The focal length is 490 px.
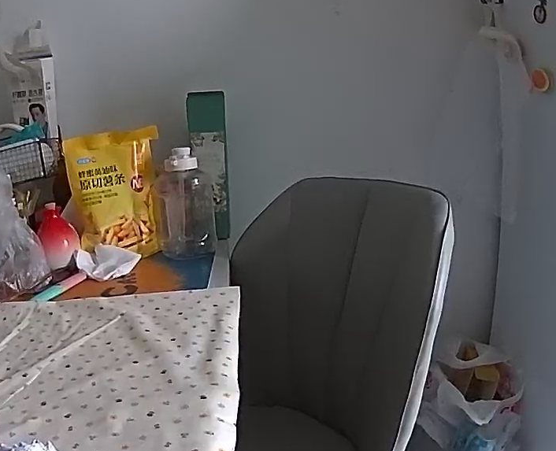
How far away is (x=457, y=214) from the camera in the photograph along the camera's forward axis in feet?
4.075

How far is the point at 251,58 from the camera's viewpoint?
3.793 feet

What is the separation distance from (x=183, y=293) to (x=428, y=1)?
971 millimetres

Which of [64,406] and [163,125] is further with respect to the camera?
[163,125]

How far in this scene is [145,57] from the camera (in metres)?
1.139

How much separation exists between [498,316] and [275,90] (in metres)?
0.853

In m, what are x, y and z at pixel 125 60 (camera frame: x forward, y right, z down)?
(1.136, -0.367, -0.432)

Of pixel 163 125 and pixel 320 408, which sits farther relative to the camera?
pixel 163 125

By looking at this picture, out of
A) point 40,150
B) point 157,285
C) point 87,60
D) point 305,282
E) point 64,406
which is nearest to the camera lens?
point 64,406

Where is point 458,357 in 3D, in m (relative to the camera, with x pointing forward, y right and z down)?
(1.225, 0.501, 0.340)

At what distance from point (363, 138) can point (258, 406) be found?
2.278ft

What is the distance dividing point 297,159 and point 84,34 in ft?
2.082

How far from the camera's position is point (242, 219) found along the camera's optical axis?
1.233m

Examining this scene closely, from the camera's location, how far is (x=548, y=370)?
1.008 meters

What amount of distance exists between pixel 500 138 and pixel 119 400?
1.156 m

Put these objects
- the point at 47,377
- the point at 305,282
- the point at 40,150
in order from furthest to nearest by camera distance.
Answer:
the point at 40,150, the point at 305,282, the point at 47,377

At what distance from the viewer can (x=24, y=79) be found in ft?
3.374

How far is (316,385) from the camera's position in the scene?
907 millimetres

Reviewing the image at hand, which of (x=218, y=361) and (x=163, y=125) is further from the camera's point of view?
(x=163, y=125)

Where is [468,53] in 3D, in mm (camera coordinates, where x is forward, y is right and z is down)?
(1154, 503, -468)

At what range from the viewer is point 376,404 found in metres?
0.755

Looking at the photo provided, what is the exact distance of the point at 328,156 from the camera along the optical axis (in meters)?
1.210

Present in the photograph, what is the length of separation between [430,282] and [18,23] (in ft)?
3.853
